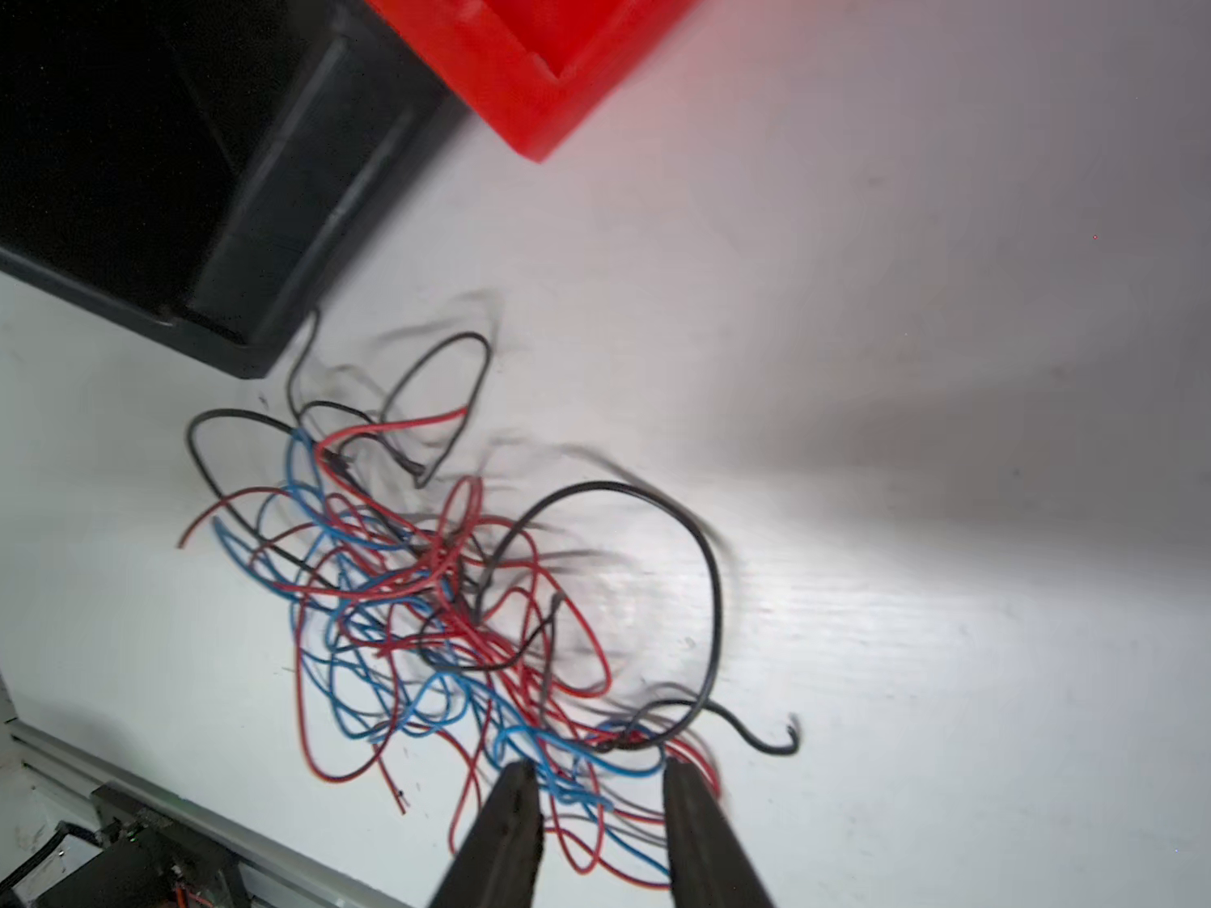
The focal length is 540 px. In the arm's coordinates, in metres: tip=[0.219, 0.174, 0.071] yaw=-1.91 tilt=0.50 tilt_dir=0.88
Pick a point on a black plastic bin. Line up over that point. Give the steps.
Black plastic bin: pixel (171, 156)
Where the gripper would land: (703, 606)
Error right in the picture ≈ -0.179 m
Error up in the picture ≈ 0.118 m
Picture right, in the arm's axes = (cos(yaw), sin(yaw)) = (cos(-1.91), sin(-1.91)) = (-0.333, -0.943)
Picture up, in the arm's axes = (-sin(yaw), cos(yaw)) = (0.943, -0.333)
Move = error right × picture right + error up × picture up = -0.179 × (-0.333, -0.943) + 0.118 × (0.943, -0.333) = (0.171, 0.130) m
New position = tip + move = (0.219, 0.174) + (0.171, 0.130) = (0.390, 0.304) m
Length of the move = √(0.171² + 0.130²) = 0.215 m
Lined up before the move (within 0.02 m)? 0.215 ≥ 0.02, so no
